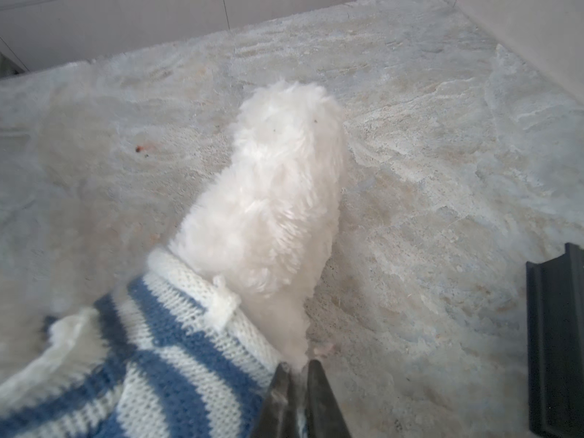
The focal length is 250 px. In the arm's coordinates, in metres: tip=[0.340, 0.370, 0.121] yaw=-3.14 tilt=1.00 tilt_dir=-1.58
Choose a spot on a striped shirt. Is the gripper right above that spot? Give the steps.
Striped shirt: pixel (168, 341)
Going straight down, the gripper lands at: (289, 384)
Error right in the picture ≈ -0.044 m
Error up in the picture ≈ 0.010 m
Picture right, in the arm's axes = (cos(yaw), sin(yaw)) = (cos(-3.14), sin(-3.14)) = (-1.000, -0.002)
Picture up, in the arm's axes = (-sin(yaw), cos(yaw)) = (0.002, -1.000)
Move = error right * picture right + error up * picture up = -0.044 * (-1.000, -0.002) + 0.010 * (0.002, -1.000) = (0.044, -0.010) m
New position = tip + move = (0.340, 0.370) + (0.044, -0.010) = (0.384, 0.360) m
Distance to move = sqrt(0.044^2 + (-0.010)^2) = 0.045 m
Lined up (within 0.02 m)? 0.045 >= 0.02, so no
